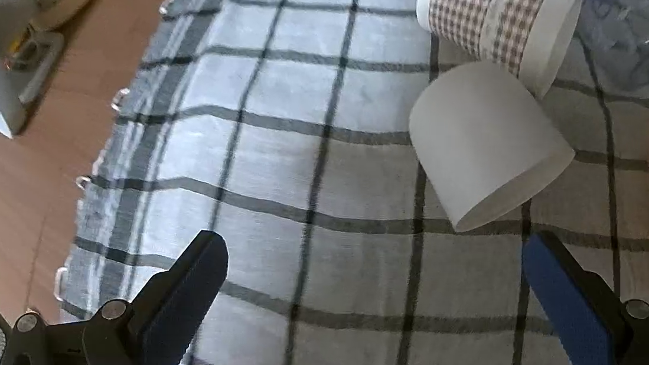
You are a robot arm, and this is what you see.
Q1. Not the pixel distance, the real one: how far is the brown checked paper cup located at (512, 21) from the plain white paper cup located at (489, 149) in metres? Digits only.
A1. 0.083

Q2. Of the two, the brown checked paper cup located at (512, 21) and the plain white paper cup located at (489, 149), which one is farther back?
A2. brown checked paper cup

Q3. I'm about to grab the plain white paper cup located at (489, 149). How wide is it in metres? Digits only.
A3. 0.063

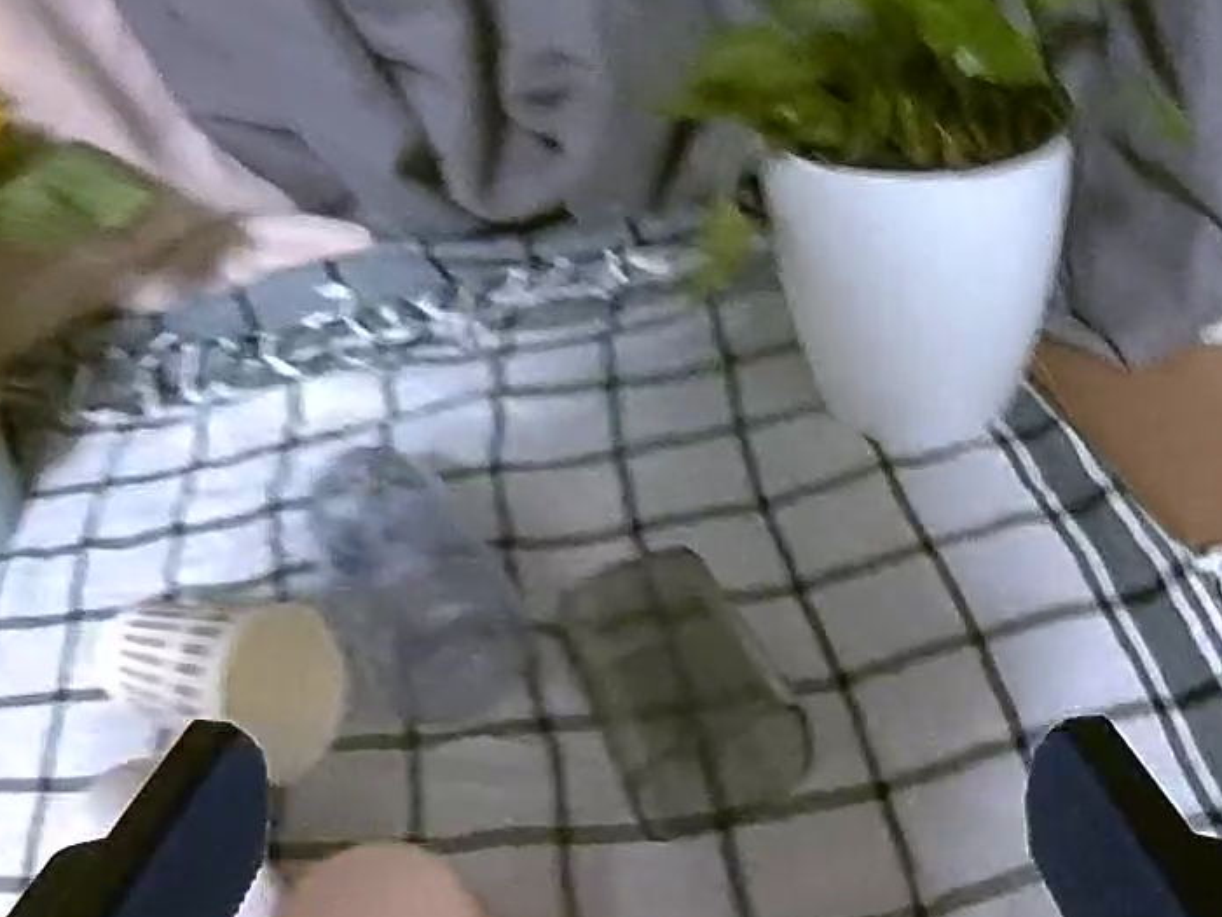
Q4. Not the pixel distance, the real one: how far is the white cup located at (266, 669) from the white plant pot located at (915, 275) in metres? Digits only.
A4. 0.309

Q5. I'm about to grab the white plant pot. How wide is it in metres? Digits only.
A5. 0.120

